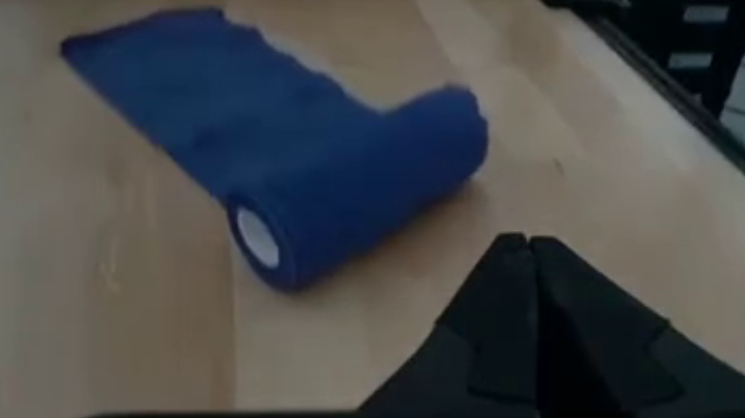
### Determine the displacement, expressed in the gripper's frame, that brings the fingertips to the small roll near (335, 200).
left: 5.9 cm, down: 4.5 cm and forward: 12.8 cm

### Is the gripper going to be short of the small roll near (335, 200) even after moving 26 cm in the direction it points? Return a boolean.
false

